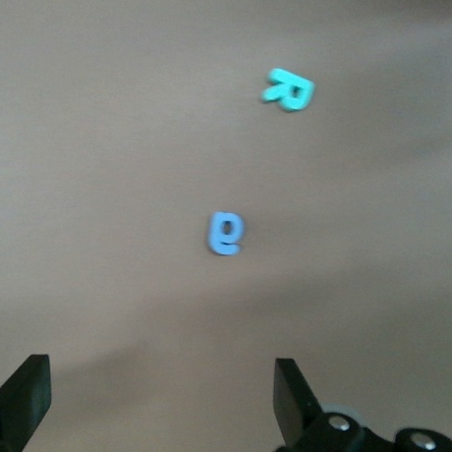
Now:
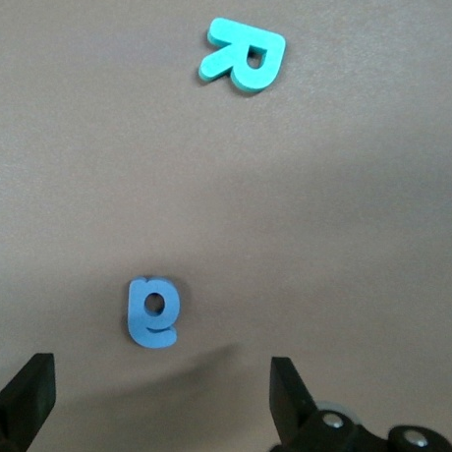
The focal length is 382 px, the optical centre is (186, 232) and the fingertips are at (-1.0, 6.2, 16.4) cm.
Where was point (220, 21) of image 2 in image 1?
[277, 69]
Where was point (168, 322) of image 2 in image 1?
[235, 239]
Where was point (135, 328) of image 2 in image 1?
[213, 241]
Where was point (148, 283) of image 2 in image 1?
[224, 214]
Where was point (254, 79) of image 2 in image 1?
[294, 103]
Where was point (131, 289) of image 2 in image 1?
[212, 217]
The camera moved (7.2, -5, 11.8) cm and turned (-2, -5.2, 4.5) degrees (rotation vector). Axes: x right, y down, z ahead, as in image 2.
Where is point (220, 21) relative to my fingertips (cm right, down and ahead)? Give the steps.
Same point in image 1: (277, 69)
Lens distortion: small
Without the rotation = (277, 69) rotated by (2, 5.2, -4.5) degrees = (302, 40)
Parallax in x = 302 - 220 = 82 px
Pixels from centre = 302 - 186 = 116 px
Depth = (focal length * move right - pixels from centre * move ahead) / parallax = (382 * 7.2 - 116 * 11.8) / 82 = (2750.4 - 1368.8) / 82 = 1381.6 / 82 = 16.8 cm
Right of the camera = (x - centre x) * depth / focal length = (220 - 186) * 16.8 / 382 = 1.5 cm
Down from the camera = (y - centre y) * depth / focal length = (21 - 232) * 16.8 / 382 = -9.3 cm
From the fingertips = (right, down, depth) - fingertips = (1.5, -9.3, 16.8) - (-1.0, 6.2, 16.4) = (2.5, -15.5, 0.4) cm
Would the fingertips close on that exact spot? no
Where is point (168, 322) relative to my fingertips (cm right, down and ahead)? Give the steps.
Same point in image 1: (235, 239)
Lens distortion: small
Without the rotation = (235, 239) rotated by (2, 5.2, -4.5) degrees = (271, 220)
Parallax in x = 271 - 168 = 103 px
Pixels from centre = 271 - 186 = 85 px
Depth = (focal length * move right - pixels from centre * move ahead) / parallax = (382 * 7.2 - 85 * 11.8) / 103 = (2750.4 - 1003) / 103 = 1747.4 / 103 = 17.0 cm
Right of the camera = (x - centre x) * depth / focal length = (168 - 186) * 17.0 / 382 = -0.8 cm
Down from the camera = (y - centre y) * depth / focal length = (322 - 232) * 17.0 / 382 = 4.0 cm
From the fingertips = (right, down, depth) - fingertips = (-0.8, 4.0, 17.0) - (-1.0, 6.2, 16.4) = (0.2, -2.2, 0.6) cm
Would the fingertips close on that exact spot? no
